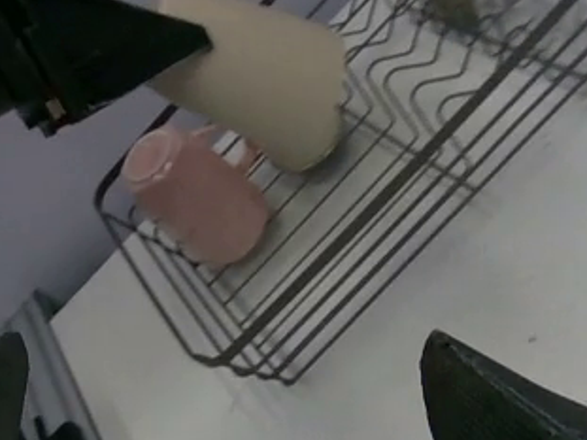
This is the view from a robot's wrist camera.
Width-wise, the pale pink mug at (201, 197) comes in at 8 cm.
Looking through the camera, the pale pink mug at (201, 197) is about 57 cm away.
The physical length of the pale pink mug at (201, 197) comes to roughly 12 cm.
